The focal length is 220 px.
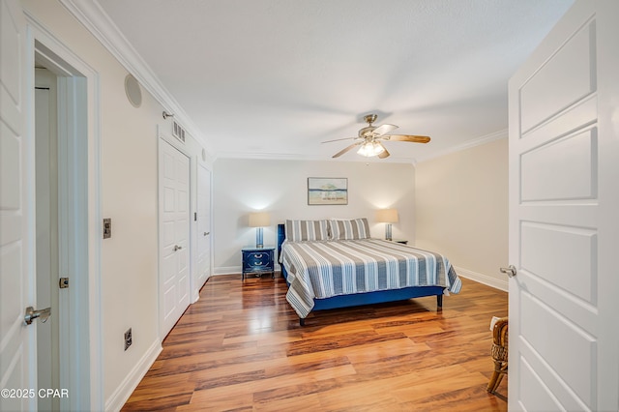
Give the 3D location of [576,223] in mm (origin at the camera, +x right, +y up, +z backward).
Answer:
(992, -66, -807)

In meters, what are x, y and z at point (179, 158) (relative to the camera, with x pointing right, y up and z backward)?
(-1.53, 0.56, -2.55)

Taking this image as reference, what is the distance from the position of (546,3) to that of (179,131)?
3.12 m

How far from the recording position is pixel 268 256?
13.4ft

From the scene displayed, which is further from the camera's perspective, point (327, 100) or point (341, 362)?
point (327, 100)

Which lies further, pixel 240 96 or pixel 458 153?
pixel 458 153

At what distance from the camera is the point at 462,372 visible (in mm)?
1736

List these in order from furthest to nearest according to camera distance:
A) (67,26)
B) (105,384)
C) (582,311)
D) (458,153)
(458,153), (105,384), (67,26), (582,311)

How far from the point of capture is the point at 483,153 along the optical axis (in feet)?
11.9

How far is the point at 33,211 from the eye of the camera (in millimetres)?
802

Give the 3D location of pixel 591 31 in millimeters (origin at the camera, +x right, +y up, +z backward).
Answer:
(966, 598, -745)

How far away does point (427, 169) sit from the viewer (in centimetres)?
483

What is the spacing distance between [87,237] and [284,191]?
3.51 m

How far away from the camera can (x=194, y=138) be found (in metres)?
3.13

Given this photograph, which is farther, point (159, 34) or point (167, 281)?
point (167, 281)

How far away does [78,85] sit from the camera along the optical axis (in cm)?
120

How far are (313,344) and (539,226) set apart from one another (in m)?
1.94

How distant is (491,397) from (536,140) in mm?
1723

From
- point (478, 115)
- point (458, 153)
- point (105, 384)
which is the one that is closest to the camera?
point (105, 384)

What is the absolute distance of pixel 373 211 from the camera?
5.02 metres

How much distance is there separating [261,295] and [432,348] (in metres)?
2.25

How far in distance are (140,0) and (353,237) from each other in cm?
414

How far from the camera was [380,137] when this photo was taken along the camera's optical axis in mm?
2633
